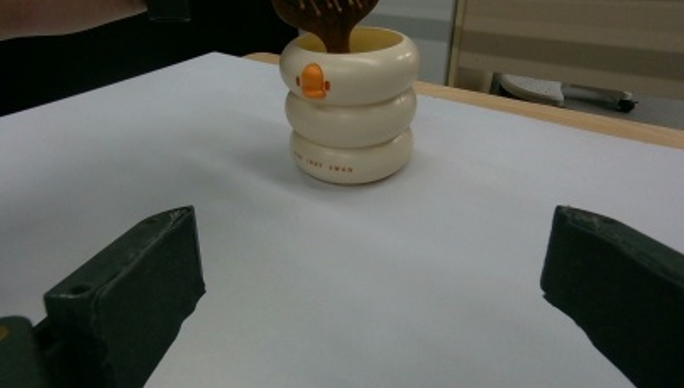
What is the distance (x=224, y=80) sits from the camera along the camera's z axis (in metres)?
0.514

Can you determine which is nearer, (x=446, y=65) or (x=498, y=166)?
(x=498, y=166)

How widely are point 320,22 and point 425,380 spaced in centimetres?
22.7

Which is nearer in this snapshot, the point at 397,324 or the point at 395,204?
the point at 397,324

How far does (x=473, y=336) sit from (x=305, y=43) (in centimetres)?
23.0

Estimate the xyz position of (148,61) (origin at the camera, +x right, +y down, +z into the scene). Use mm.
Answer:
(-453, -309, 851)

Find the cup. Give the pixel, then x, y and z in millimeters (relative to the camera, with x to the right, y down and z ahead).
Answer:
[349,109], at (5, -58, 253)

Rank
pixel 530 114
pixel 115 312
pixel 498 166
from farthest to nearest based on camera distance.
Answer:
pixel 530 114, pixel 498 166, pixel 115 312

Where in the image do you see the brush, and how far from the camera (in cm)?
(322, 14), 25.1 cm

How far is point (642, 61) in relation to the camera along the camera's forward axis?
1113 millimetres

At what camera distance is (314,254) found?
0.232 meters

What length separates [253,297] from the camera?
206 mm

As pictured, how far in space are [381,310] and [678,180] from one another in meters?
0.260

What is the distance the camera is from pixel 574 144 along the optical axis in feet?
1.093

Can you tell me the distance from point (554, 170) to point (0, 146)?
0.525 meters

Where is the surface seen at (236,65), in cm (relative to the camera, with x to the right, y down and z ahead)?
(-16.3, -19.9, 56.6)

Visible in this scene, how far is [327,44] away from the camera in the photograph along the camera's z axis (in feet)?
0.869

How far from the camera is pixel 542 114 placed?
42.9cm

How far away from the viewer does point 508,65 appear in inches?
53.05
